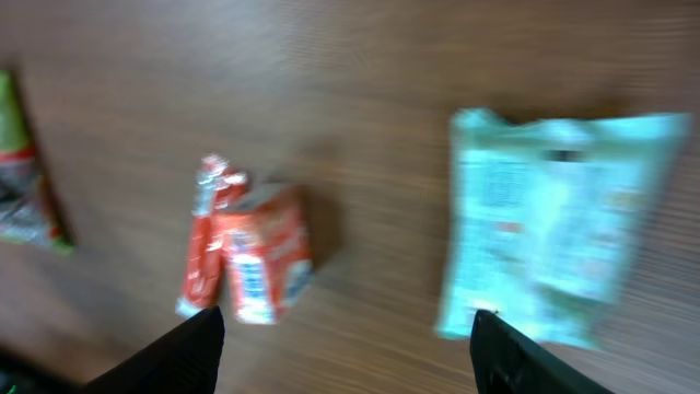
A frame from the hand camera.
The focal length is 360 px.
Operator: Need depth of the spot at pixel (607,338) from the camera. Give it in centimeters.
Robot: 19.7 cm.
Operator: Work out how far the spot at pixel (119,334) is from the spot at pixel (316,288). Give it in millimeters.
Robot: 261 mm.
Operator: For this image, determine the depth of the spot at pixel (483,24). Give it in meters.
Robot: 0.161 m.
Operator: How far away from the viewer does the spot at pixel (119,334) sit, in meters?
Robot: 0.372 m.
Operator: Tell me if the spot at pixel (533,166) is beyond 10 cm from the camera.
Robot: Yes.
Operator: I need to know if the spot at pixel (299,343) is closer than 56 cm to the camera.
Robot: Yes.
